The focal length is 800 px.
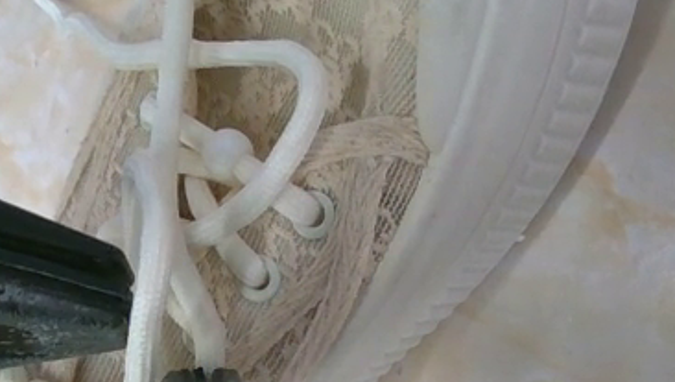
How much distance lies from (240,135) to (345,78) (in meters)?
0.03

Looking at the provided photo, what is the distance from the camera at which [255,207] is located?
0.14 m

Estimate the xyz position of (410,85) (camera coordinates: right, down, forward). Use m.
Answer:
(0.012, -0.017, 0.139)

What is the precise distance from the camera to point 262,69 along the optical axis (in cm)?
15.7

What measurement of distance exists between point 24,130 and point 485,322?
0.17 m

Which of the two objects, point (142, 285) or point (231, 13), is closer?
point (142, 285)

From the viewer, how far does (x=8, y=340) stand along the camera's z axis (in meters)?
0.11

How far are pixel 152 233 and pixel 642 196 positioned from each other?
9.7 cm

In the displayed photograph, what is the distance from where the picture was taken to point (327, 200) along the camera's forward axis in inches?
5.70

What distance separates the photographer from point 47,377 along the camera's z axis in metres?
0.16

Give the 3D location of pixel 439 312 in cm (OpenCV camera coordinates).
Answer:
(2.0, 2.5, 16.3)

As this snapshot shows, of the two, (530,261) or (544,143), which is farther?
(530,261)

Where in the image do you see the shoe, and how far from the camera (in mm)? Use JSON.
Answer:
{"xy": [443, 104], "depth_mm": 138}

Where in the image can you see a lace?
[166, 196]

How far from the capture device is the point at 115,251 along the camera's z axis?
12.0 cm

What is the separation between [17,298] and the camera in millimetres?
105

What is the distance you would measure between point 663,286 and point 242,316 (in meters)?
0.08

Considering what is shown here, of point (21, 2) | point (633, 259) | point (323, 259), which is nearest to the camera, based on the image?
point (323, 259)

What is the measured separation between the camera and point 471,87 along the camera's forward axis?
0.14m
